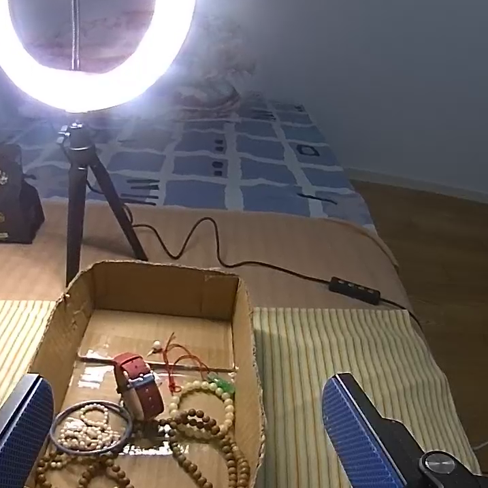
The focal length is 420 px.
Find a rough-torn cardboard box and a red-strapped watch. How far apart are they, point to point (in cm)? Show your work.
Rough-torn cardboard box: at (118, 307), depth ≈ 45.8 cm
Red-strapped watch: at (137, 384), depth ≈ 31.3 cm
Offset in the image plane ≈ 5.9 cm
Depth offset = 45.8 − 31.3 = 14.5 cm
Straight-line distance = √(offset in the image plane² + depth offset²) = √(5.9² + 14.5²) = 15.7 cm
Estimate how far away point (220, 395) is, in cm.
36.6
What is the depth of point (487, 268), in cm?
120.9
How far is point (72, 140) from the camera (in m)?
0.449
